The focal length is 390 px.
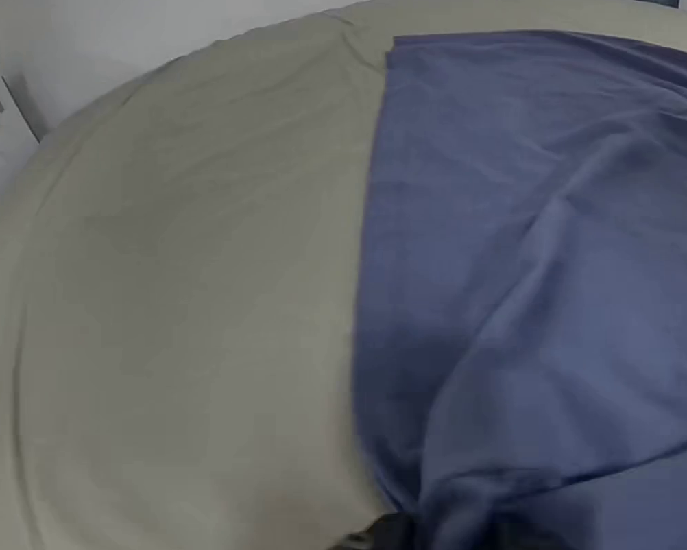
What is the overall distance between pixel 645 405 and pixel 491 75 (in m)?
0.299

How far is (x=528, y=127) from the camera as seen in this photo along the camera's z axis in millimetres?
236

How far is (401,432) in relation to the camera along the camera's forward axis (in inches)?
5.64

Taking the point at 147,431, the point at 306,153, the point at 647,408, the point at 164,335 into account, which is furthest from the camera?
the point at 306,153

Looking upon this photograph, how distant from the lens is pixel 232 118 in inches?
14.47

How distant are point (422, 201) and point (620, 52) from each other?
0.316 metres

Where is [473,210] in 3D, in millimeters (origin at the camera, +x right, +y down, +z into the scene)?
(65, -34, 191)

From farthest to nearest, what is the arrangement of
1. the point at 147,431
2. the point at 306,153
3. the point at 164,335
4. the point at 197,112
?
the point at 197,112, the point at 306,153, the point at 164,335, the point at 147,431

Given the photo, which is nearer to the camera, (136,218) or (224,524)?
(224,524)

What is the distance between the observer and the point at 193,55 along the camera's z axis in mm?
810

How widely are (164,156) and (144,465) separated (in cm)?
29.7

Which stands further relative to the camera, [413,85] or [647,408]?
[413,85]

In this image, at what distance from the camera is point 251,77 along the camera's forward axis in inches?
18.04

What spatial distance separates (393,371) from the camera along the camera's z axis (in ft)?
0.492

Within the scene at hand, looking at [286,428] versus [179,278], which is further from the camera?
[179,278]

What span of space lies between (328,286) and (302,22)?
761mm

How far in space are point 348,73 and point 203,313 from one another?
294mm

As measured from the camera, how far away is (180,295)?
0.211 meters

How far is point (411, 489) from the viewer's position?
0.129 metres

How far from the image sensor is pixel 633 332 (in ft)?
0.443

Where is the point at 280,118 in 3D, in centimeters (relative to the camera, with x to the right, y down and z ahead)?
(-6.1, -13.7, 33.2)

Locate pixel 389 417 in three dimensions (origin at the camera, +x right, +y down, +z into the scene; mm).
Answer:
(17, 55, 145)

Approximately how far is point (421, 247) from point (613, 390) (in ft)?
0.356
